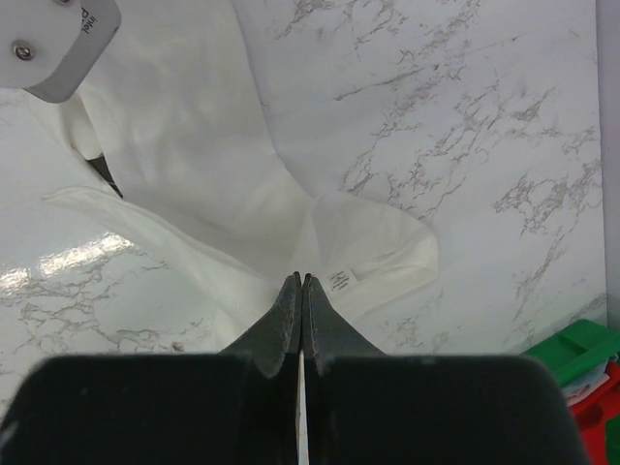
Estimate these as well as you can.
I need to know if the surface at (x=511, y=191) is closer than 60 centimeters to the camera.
Yes.
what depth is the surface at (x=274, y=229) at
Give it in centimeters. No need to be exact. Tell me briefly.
Along the camera's viewing axis, the surface at (x=274, y=229) is 33 centimeters out.
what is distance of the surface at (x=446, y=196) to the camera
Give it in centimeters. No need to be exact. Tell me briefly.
The estimated depth of the surface at (x=446, y=196) from the camera is 37 centimeters.
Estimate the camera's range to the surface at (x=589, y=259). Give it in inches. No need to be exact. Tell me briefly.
The range from the camera to the surface at (x=589, y=259) is 17 inches.
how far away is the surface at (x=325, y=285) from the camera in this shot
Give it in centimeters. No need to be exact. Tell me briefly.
Measured from the camera, the surface at (x=325, y=285) is 35 centimeters away.
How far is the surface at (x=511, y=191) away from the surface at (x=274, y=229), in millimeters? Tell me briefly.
The estimated distance from the surface at (x=274, y=229) to the surface at (x=511, y=191) is 246 millimeters.
